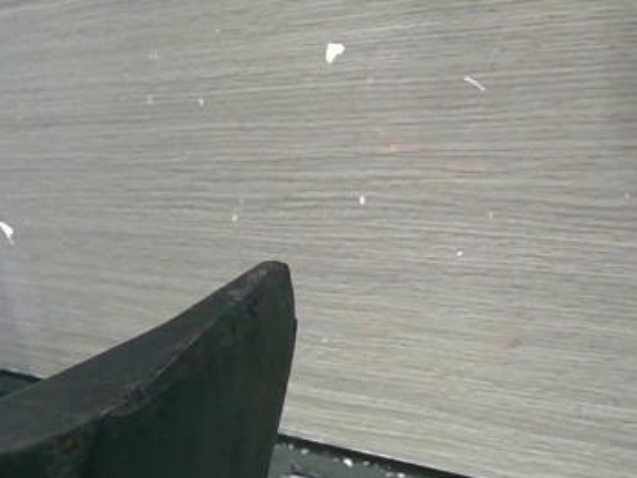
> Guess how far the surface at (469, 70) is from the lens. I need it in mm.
286 mm
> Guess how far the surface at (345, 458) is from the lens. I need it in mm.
399 mm
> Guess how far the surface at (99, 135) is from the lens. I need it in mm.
433 mm
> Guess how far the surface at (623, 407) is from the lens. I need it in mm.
293 mm
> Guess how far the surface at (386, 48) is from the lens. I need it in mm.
306 mm
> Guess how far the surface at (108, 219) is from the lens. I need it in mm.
453 mm
